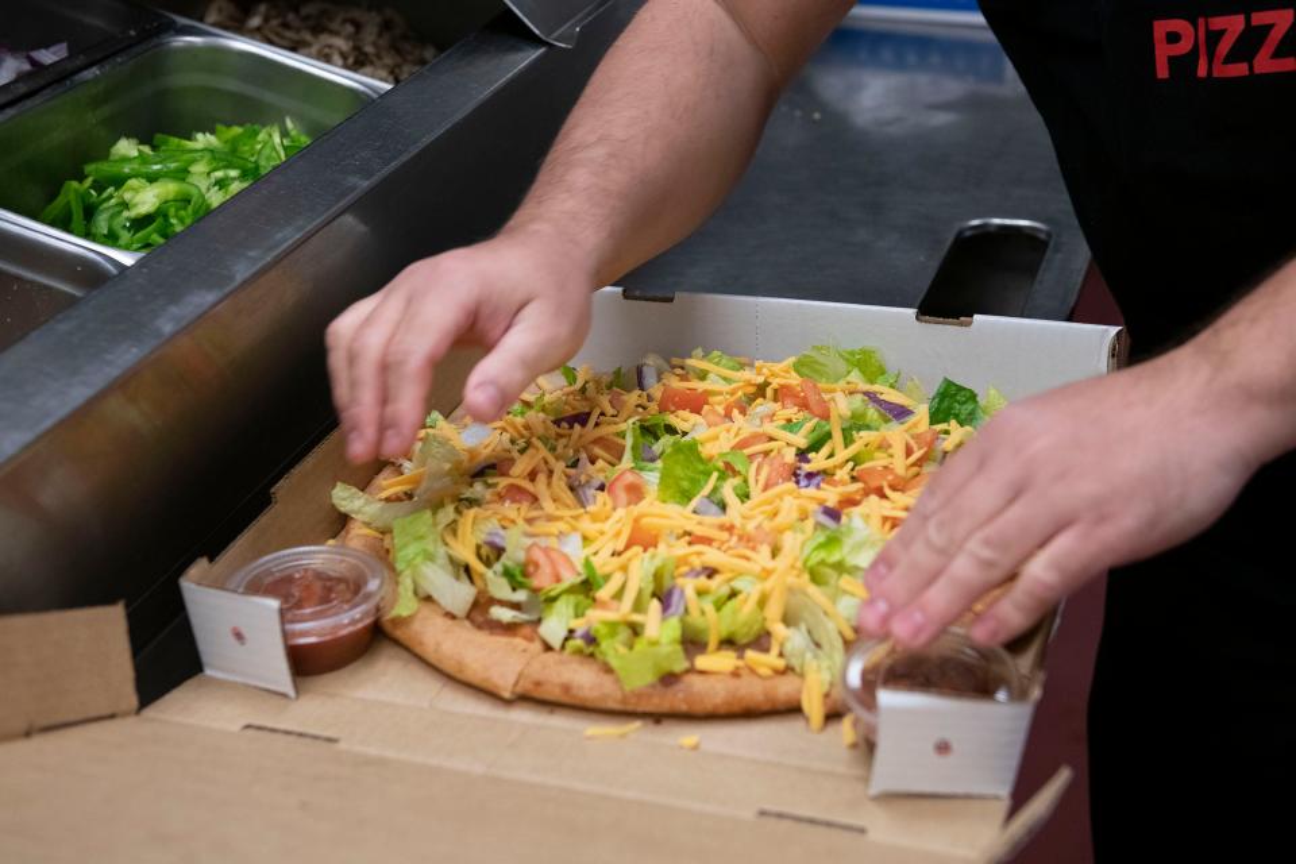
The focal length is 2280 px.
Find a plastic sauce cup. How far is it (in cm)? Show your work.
Position in the image: (928, 672)
Opposite edges: (843, 678), (1015, 667)
Size in the image = √((1015 - 843)² + (678 - 667)²) = 172 px
Actual size ≈ 7.7 cm
Depth = focal length × actual size / size in the image = 2280 × 7.7 / 172 = 102.1 cm
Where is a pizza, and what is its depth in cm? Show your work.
Position in the image: (656, 529)
Opposite edges: (392, 583), (1002, 400)
Size in the image = √((1002 - 392)² + (583 - 400)²) = 637 px
Actual size ≈ 31.3 cm
Depth = focal length × actual size / size in the image = 2280 × 31.3 / 637 = 112.0 cm
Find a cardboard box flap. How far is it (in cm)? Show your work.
Position in the image: (853, 326)
Opposite edges: (598, 321), (1117, 354)
Size in the image = √((1117 - 598)² + (354 - 321)²) = 520 px
Actual size ≈ 29.3 cm
Depth = focal length × actual size / size in the image = 2280 × 29.3 / 520 = 128.5 cm
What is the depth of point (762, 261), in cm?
157.8
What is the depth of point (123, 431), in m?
1.080
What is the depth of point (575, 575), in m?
1.086
